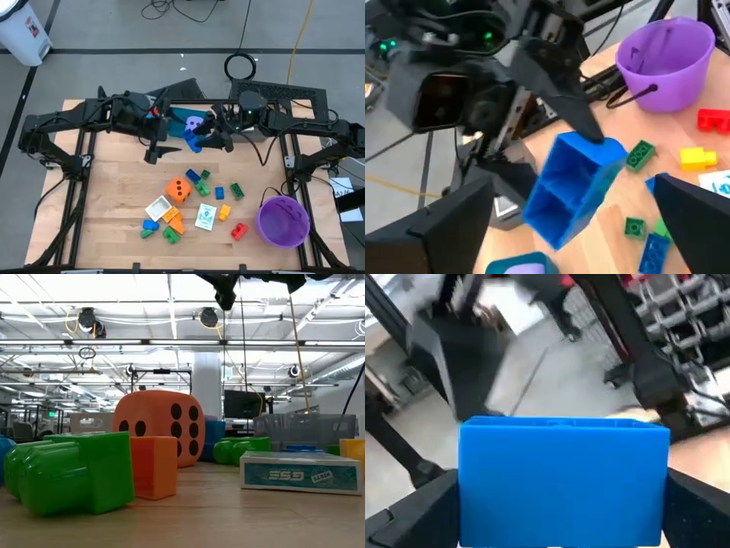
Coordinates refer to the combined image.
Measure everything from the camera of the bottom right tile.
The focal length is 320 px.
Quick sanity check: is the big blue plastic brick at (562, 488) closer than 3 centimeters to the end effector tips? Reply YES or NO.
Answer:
YES
